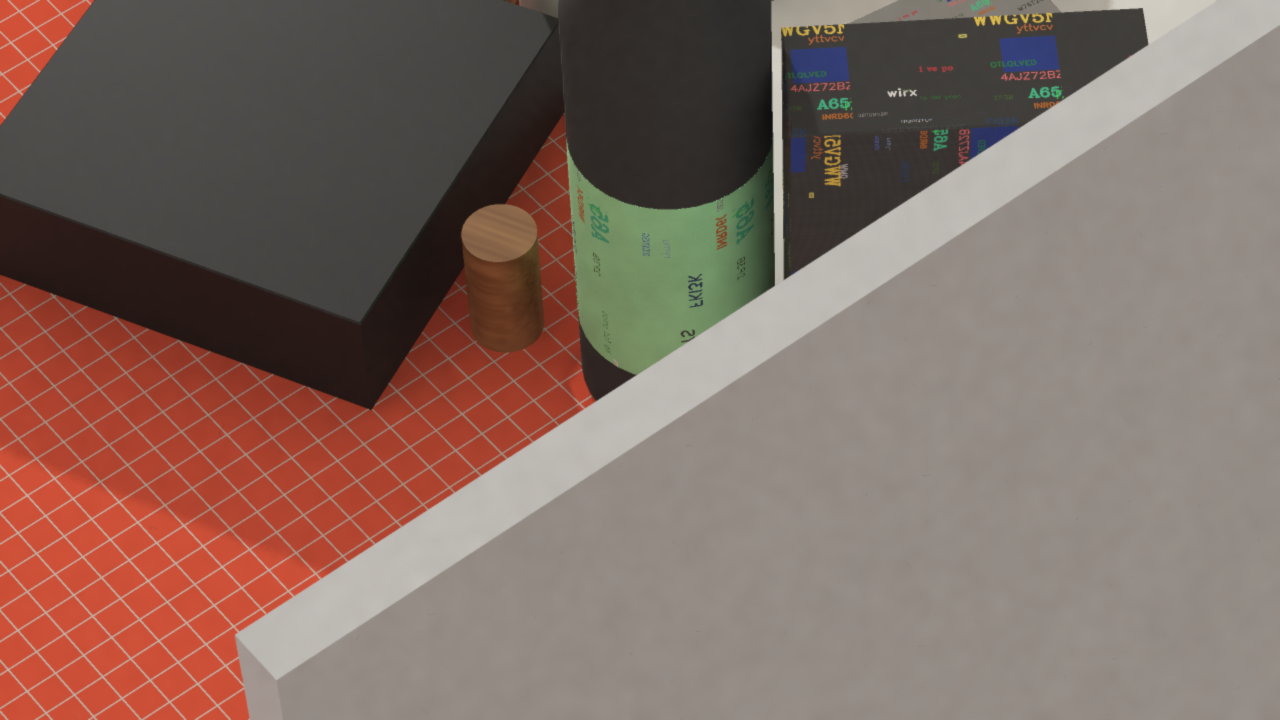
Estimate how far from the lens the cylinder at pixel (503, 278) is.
Approx. 1.95 m
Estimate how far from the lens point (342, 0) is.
Approx. 2.05 m
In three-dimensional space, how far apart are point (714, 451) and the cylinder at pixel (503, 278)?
Approx. 0.66 m
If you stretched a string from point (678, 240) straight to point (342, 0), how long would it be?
Approx. 0.27 m
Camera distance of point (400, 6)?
Approx. 2.05 m
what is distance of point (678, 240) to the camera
Approx. 1.85 m
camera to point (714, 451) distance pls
Approx. 1.30 m
